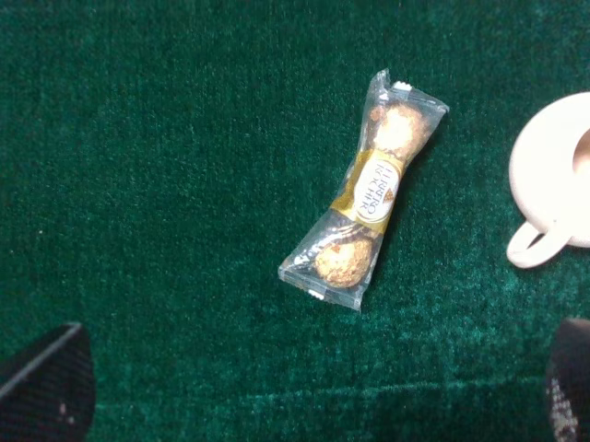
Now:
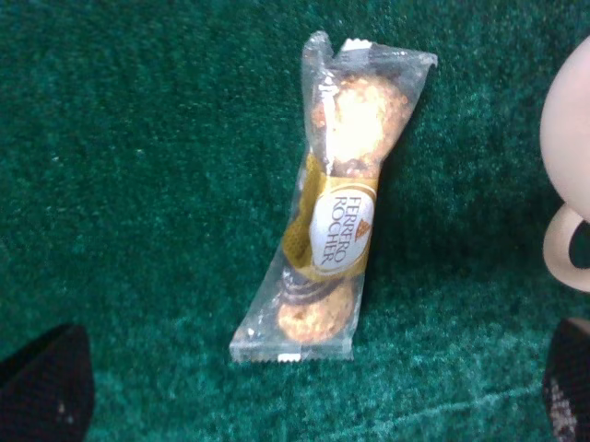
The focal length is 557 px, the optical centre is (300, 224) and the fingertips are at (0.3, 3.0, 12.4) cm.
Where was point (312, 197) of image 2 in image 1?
[361, 164]
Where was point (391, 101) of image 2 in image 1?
[418, 121]
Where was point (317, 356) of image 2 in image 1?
[335, 302]
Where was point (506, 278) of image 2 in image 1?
[479, 280]
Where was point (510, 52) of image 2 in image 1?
[493, 123]
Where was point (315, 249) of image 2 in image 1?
[358, 196]
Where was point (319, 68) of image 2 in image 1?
[380, 87]
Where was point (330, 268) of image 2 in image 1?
[364, 215]
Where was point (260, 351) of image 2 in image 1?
[297, 280]
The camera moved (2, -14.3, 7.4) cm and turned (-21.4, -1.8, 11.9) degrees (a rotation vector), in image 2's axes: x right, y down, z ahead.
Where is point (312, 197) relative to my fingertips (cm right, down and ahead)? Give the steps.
Same point in image 1: (361, 164)
Lens distortion: small
Corrected for the turn = (361, 164) rotated by (21.4, 1.8, -11.9) degrees = (349, -81)
Disparity in y = -81 - 197 = -278 px
Pixels from centre = -81 - 224 = -305 px
Depth = (focal length * move down - pixels from centre * move ahead) / disparity = (557 * (-14.3) - (-305) * 7.4) / (-278) = (-7965.1 - (-2257)) / (-278) = -5708.1 / (-278) = 20.5 cm
Right of the camera = (x - centre x) * depth / focal length = (312 - 300) * 20.5 / 557 = 0.4 cm
Down from the camera = (y - centre y) * depth / focal length = (197 - 224) * 20.5 / 557 = -1.0 cm
From the fingertips = (right, down, depth) - fingertips = (0.4, -1.0, 20.5) - (0.3, 3.0, 12.4) = (0.1, -4.0, 8.1) cm
Would the fingertips close on that exact spot? no
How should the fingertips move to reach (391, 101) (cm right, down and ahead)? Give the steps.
Same point in image 1: (418, 121)
Lens distortion: small
Corrected for the turn = (418, 121) rotated by (21.4, 1.8, -11.9) degrees = (406, -153)
Disparity in y = -153 - 101 = -254 px
Pixels from centre = -153 - 224 = -377 px
Depth = (focal length * move down - pixels from centre * move ahead) / disparity = (557 * (-14.3) - (-377) * 7.4) / (-254) = (-7965.1 - (-2789.8)) / (-254) = -5175.3 / (-254) = 20.4 cm
Right of the camera = (x - centre x) * depth / focal length = (391 - 300) * 20.4 / 557 = 3.3 cm
Down from the camera = (y - centre y) * depth / focal length = (101 - 224) * 20.4 / 557 = -4.5 cm
From the fingertips = (right, down, depth) - fingertips = (3.3, -4.5, 20.4) - (0.3, 3.0, 12.4) = (3.0, -7.5, 8.0) cm
Would the fingertips close on that exact spot? no
